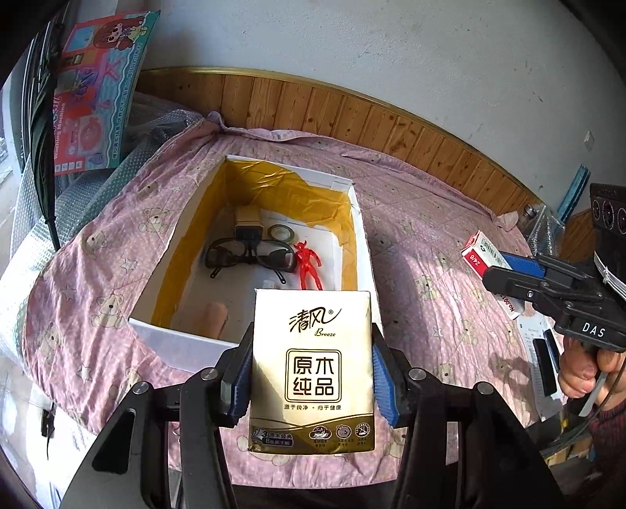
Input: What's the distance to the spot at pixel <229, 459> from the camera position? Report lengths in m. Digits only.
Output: 0.18
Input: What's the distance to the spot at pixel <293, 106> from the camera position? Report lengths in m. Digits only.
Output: 0.60
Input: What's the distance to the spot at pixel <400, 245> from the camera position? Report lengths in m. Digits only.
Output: 0.49
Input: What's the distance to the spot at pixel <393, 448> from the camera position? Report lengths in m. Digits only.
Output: 0.22
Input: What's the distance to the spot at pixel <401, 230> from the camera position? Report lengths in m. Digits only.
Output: 0.53
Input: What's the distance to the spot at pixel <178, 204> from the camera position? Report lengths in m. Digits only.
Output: 0.39
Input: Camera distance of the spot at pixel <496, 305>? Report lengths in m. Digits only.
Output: 0.45
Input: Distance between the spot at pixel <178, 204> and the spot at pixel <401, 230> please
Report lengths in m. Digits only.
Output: 0.48
